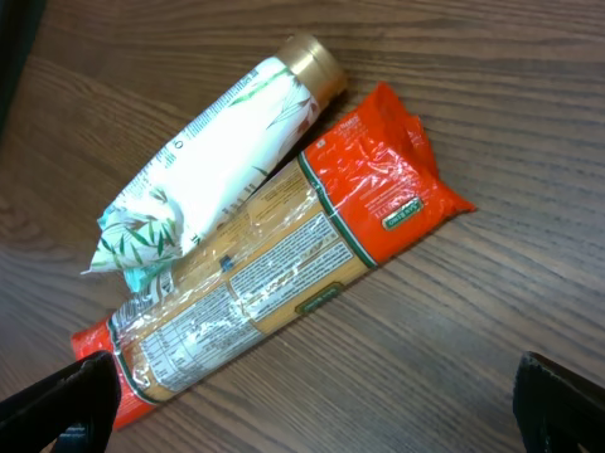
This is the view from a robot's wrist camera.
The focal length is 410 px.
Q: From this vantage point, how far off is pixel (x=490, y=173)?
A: about 0.231 m
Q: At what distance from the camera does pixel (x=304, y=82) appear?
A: about 0.256 m
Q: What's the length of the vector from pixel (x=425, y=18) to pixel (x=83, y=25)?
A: about 0.388 m
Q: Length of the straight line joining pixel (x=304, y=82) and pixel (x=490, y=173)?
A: about 0.125 m
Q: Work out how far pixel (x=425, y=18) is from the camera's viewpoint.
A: about 0.269 m
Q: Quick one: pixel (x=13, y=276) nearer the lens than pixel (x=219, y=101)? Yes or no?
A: no
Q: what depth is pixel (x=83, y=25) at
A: about 0.460 m
